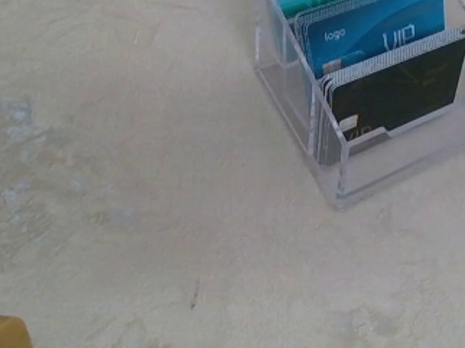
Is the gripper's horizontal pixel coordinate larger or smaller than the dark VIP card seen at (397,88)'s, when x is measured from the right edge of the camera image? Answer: Larger.
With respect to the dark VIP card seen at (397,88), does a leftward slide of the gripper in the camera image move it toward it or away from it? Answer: Away from it.
